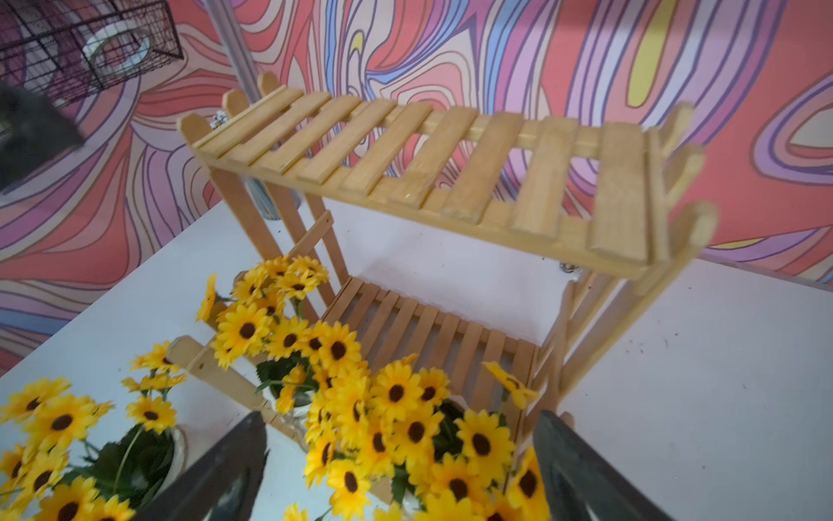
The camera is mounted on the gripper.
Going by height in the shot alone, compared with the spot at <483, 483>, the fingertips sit higher.
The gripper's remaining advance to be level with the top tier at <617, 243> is 4.8 centimetres.
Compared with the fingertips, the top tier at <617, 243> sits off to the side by 8.7 centimetres to the right.
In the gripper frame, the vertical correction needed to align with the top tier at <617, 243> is 4.0 centimetres up.
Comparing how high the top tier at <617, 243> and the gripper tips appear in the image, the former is higher.
